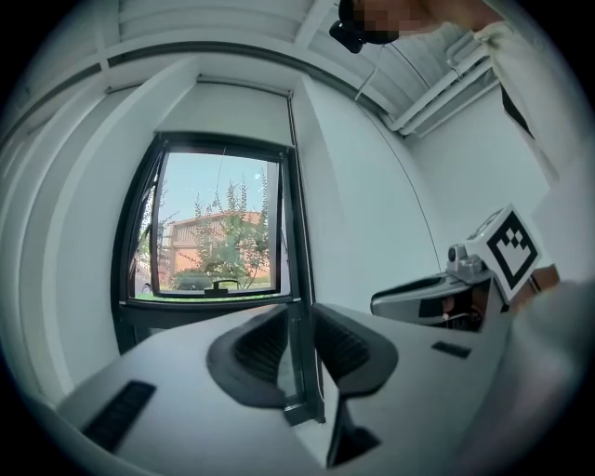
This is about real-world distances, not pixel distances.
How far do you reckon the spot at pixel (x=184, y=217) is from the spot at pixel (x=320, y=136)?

73.5 cm

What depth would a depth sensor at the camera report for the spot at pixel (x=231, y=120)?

57.8 cm

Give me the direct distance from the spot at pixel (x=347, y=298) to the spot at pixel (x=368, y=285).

7.1 cm

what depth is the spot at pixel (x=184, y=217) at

58.3 cm

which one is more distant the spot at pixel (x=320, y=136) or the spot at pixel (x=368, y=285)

The spot at pixel (x=320, y=136)

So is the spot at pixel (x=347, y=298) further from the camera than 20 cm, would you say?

Yes

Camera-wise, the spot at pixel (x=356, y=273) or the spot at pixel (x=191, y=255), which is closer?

The spot at pixel (x=356, y=273)

